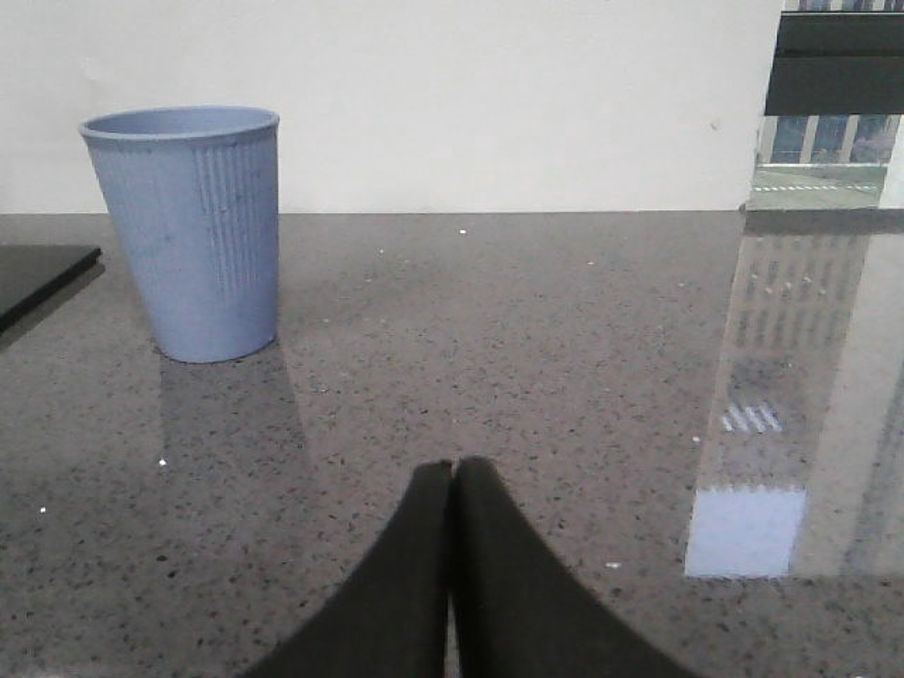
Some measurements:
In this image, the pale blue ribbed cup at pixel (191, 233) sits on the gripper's left.
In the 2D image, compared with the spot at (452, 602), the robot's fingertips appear higher.
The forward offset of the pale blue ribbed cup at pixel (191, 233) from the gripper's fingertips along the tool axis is 19.2 cm.
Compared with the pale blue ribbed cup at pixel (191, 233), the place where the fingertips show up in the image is lower.
